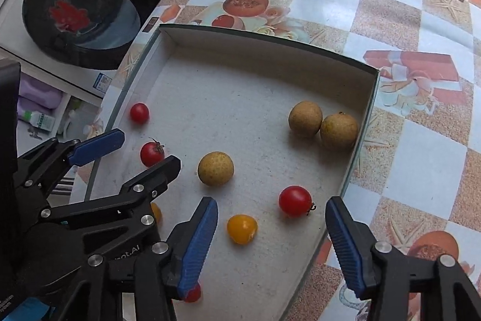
Moving the center of a region of interest from the brown round fruit @ [338, 128] over to the tan round fruit @ [216, 167], is the horizontal move to the left or right? Left.
If the brown round fruit @ [338, 128] is pushed straight away from the tan round fruit @ [216, 167], which way does the brown round fruit @ [338, 128] slide in the image, left or right? Right.
